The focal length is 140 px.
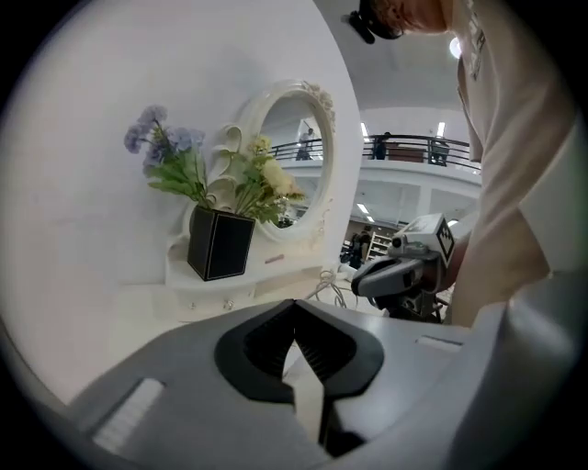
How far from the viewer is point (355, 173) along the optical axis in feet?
3.597

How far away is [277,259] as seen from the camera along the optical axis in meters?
0.470

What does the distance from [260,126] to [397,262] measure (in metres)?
0.440

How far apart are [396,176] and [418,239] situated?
326.8 cm

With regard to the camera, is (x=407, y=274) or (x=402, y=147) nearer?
(x=407, y=274)

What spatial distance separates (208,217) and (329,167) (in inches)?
27.45

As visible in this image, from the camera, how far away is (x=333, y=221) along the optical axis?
0.897m

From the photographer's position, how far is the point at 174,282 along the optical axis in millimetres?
174

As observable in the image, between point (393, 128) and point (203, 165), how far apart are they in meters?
4.491

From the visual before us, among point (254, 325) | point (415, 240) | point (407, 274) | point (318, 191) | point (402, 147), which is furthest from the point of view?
point (402, 147)

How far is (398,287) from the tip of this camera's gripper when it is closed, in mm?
125

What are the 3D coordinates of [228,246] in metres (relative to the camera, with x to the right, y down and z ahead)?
(-0.123, 0.026, 0.239)

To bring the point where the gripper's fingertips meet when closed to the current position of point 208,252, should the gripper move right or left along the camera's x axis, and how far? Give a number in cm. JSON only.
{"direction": "left", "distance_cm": 15.3}

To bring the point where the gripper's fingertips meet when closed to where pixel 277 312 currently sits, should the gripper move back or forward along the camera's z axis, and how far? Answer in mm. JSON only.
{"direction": "back", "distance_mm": 28}

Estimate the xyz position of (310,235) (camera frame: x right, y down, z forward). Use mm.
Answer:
(76, 16, 688)

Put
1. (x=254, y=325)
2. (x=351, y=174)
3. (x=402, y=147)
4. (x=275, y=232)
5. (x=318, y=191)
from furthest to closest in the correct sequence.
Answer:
(x=402, y=147)
(x=351, y=174)
(x=318, y=191)
(x=275, y=232)
(x=254, y=325)

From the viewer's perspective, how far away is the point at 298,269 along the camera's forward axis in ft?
1.450

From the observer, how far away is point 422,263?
0.464ft

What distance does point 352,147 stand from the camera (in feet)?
3.104

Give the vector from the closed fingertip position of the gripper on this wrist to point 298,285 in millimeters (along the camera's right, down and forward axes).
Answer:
(5, 155, 413)

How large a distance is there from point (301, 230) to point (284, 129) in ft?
1.396

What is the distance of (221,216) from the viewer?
0.700ft

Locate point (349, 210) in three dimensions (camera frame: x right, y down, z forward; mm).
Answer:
(468, -186, 1129)

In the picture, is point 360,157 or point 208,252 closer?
point 208,252

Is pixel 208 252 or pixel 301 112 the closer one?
pixel 208 252

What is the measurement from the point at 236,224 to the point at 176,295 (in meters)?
0.165

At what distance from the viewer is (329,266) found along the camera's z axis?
0.694 metres
